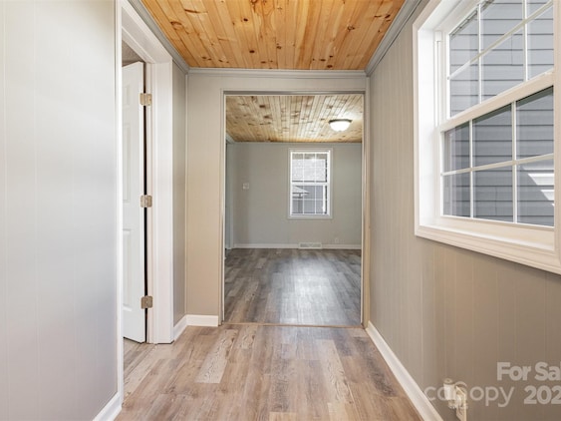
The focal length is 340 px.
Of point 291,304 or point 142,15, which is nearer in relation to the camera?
point 142,15

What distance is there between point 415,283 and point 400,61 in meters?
1.38

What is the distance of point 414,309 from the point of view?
6.34 feet

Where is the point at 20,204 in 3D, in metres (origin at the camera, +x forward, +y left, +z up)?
(1.13, 0.86, 0.02)

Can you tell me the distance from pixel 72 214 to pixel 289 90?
2.19 metres

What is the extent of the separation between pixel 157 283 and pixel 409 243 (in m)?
1.85

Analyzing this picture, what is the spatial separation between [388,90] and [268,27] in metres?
0.93

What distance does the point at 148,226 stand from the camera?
2646mm

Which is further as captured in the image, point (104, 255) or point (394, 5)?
point (394, 5)

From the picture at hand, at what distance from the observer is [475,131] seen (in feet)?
4.92

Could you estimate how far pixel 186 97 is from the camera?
306 centimetres

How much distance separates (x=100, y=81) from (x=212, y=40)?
1095 mm

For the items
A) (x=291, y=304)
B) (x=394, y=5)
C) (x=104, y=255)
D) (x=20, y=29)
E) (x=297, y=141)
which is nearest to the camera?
(x=20, y=29)

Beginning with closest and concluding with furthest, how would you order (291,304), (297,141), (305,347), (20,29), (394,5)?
(20,29) → (394,5) → (305,347) → (291,304) → (297,141)

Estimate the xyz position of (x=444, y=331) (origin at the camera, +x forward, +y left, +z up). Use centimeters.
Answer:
(157, -75, -55)

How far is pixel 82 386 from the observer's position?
150 centimetres

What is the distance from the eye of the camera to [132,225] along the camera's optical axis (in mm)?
2671

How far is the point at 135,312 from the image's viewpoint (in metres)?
2.70

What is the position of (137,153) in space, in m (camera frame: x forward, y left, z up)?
(2.61, 1.09, 0.44)

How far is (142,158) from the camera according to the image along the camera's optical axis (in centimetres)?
262

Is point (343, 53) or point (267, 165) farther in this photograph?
point (267, 165)

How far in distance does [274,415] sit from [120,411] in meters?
0.81

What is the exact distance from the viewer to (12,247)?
110 centimetres
